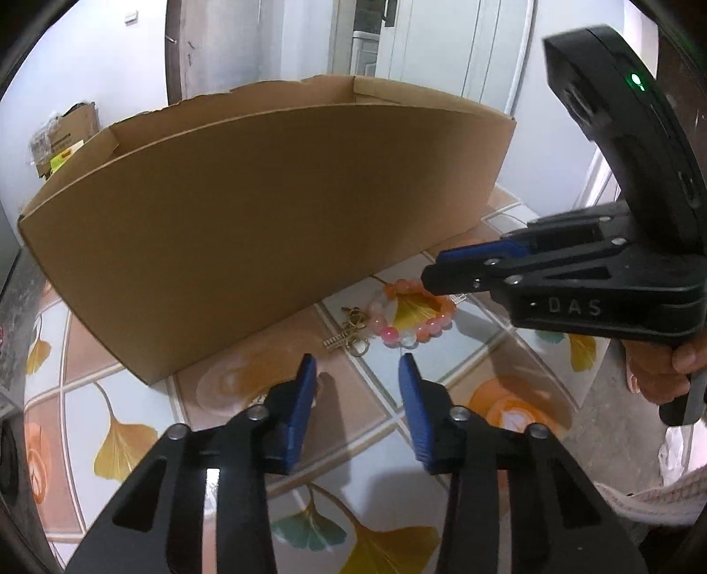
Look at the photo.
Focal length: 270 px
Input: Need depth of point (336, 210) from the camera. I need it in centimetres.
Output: Roughly 11.7cm
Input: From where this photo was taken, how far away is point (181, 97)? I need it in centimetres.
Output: Roughly 162.3cm
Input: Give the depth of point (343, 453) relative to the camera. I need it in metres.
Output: Roughly 0.106m
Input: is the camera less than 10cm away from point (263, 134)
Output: Yes
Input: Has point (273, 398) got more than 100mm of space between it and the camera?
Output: No
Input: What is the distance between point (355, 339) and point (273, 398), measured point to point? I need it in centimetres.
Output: Roughly 6.8cm
